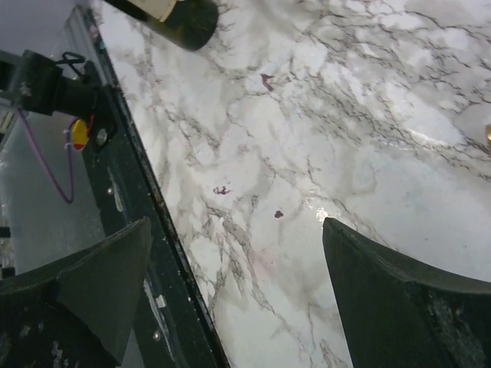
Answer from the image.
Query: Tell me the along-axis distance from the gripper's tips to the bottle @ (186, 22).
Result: roughly 31.0 centimetres
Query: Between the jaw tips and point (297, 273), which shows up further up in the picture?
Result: the jaw tips
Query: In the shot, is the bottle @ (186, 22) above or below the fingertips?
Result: above
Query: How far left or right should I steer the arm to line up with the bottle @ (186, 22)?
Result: left by 6.8 centimetres
